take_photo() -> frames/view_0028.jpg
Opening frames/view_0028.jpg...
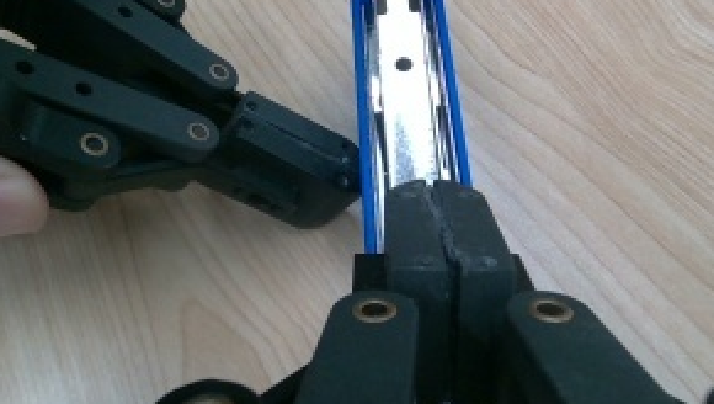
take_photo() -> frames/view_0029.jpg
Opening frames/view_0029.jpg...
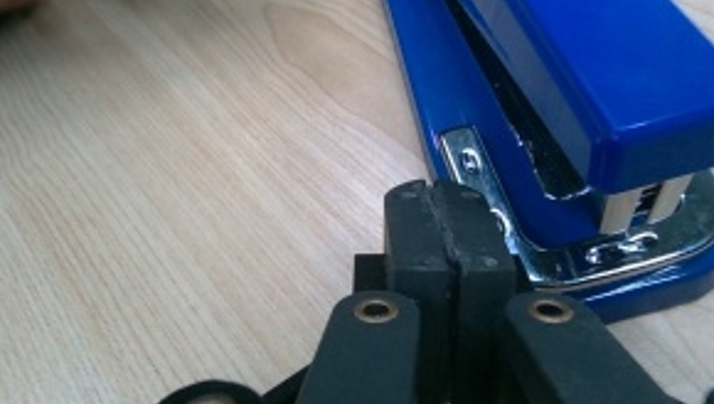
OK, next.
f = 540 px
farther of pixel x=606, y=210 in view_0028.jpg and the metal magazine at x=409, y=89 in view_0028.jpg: Pixel x=606, y=210 in view_0028.jpg
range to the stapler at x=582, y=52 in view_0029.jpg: 78 mm
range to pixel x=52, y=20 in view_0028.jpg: 120 mm
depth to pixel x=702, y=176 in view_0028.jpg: 152 mm
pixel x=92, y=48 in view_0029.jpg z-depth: 201 mm
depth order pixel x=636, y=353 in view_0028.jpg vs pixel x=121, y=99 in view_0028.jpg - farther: Pixel x=636, y=353 in view_0028.jpg
